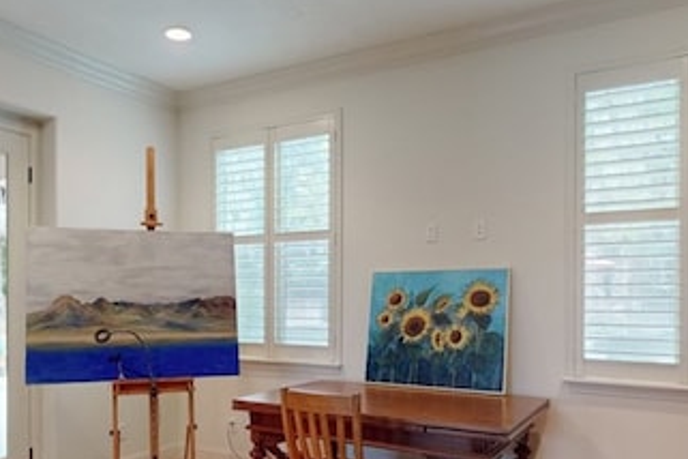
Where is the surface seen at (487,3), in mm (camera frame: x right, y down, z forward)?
(777, -1250, 3767)

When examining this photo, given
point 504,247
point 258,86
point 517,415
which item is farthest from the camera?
point 258,86

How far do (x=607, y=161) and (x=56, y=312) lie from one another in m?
3.15

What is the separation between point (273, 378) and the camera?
4.61 meters

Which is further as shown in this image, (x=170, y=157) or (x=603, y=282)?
(x=170, y=157)

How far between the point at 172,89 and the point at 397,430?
325cm

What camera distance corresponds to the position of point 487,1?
374 centimetres

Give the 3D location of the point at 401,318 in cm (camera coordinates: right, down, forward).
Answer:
(35, 58, 411)

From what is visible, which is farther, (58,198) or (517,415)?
(58,198)

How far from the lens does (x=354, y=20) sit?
155 inches

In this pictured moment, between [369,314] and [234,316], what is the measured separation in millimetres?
963

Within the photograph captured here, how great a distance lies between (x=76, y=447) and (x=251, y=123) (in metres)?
2.65

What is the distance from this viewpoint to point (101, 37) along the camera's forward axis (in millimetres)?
3966

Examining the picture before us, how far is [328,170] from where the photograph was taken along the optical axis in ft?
14.9

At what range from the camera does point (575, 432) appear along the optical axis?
366cm

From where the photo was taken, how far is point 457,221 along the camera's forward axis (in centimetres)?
409

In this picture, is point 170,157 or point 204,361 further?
point 170,157

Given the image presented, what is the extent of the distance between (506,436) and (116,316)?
7.07 ft

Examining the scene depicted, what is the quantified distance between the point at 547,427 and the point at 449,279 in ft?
3.35

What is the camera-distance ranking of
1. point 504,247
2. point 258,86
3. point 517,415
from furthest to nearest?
1. point 258,86
2. point 504,247
3. point 517,415

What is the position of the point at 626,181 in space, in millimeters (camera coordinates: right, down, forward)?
(1511, -247, 3679)

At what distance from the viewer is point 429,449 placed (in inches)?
123

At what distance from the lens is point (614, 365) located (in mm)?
3620
